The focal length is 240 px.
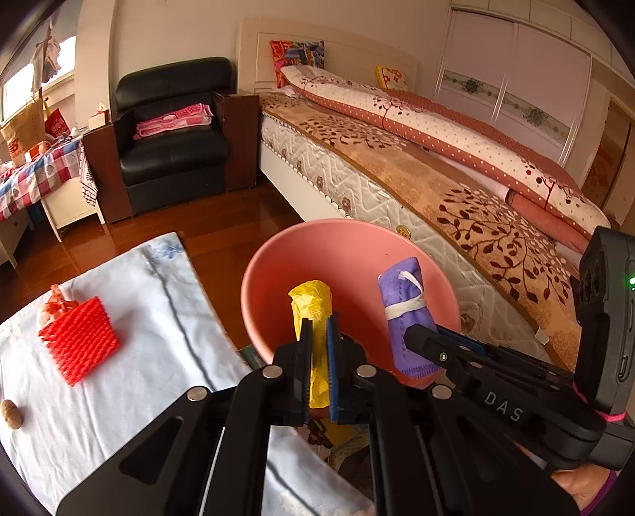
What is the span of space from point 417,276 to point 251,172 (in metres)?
1.249

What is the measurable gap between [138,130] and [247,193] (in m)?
0.772

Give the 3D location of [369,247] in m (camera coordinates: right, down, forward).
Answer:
(0.068, -0.020, 0.323)

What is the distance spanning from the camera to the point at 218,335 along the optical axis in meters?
0.205

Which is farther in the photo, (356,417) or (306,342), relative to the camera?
(306,342)

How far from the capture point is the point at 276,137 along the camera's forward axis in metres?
0.997

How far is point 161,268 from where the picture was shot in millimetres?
243

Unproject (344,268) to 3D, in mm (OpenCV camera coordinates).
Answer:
(37, 10, 349)

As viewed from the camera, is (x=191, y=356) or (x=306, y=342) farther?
(x=191, y=356)

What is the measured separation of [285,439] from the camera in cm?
15.0

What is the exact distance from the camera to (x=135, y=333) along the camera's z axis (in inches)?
7.54

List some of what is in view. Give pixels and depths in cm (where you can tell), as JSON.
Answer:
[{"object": "bed", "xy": [397, 167], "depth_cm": 55.8}, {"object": "pale cloth-covered table", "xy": [131, 286], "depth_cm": 21.9}, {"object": "pink plastic bin", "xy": [330, 254], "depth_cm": 33.0}, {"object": "checked-cloth side table", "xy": [36, 171]}, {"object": "white strip", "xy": [405, 307], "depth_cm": 17.3}, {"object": "crumpled yellow wrapper", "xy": [312, 306], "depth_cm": 12.3}]

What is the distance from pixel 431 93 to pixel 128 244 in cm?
321.6

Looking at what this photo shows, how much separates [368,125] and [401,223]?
20.47 inches

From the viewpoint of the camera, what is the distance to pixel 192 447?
0.141ft

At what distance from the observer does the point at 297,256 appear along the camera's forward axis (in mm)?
303

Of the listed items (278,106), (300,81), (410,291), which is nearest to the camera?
(410,291)

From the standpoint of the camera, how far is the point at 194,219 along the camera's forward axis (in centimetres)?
107.8
